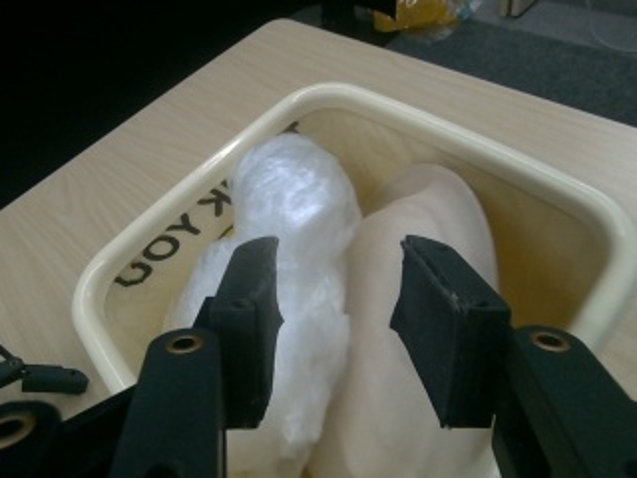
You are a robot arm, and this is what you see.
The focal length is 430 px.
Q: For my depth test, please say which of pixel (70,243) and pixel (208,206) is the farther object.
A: Pixel (70,243)
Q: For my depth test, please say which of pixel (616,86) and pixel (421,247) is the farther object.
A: Pixel (616,86)
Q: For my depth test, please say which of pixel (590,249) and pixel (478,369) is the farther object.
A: Pixel (590,249)
